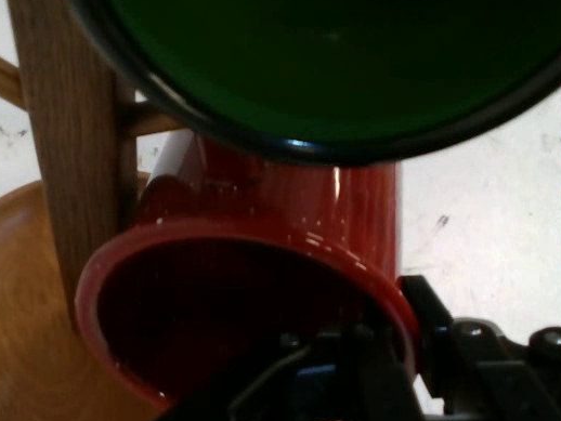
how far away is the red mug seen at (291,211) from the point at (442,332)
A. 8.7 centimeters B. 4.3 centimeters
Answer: B
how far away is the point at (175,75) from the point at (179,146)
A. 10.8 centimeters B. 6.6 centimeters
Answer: B
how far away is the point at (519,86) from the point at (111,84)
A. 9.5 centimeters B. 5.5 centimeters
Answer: A
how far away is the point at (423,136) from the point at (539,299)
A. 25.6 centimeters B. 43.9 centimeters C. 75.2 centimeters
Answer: A
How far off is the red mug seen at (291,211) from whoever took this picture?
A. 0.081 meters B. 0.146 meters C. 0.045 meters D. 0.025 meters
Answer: B
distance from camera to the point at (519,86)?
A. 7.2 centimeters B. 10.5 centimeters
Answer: B
